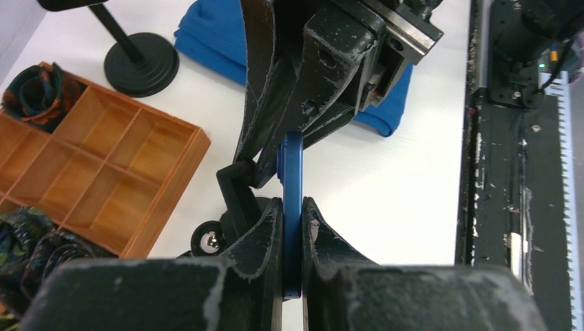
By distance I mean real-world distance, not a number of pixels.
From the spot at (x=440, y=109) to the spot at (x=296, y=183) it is 391mm.
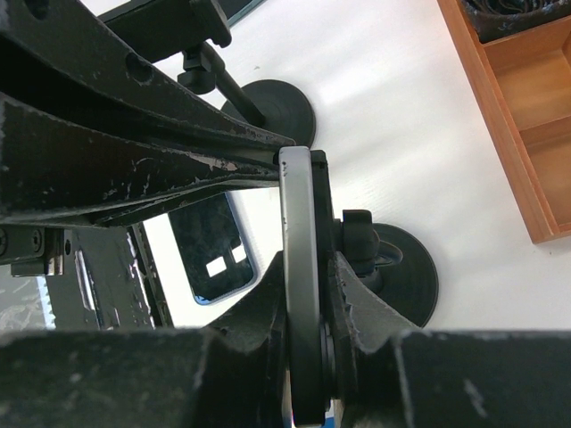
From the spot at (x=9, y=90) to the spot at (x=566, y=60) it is 425mm.
